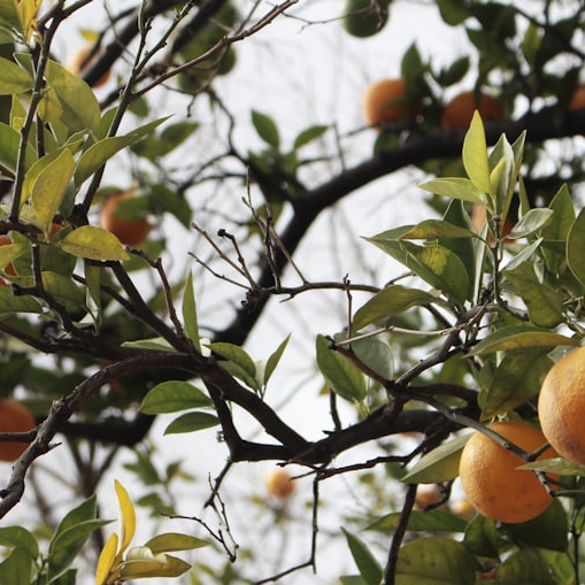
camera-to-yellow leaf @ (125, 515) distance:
1.047 meters
